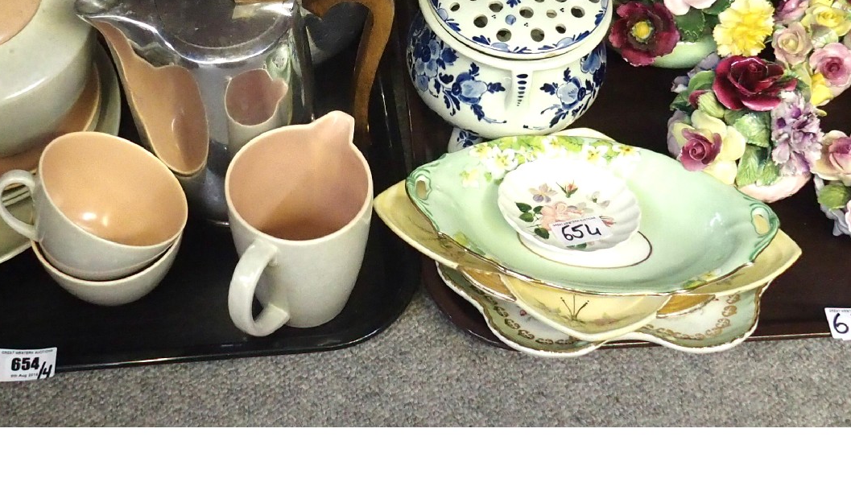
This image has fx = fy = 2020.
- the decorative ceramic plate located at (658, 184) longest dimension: 0.22 meters
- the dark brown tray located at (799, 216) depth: 1.30 meters
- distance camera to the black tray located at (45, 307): 1.24 meters
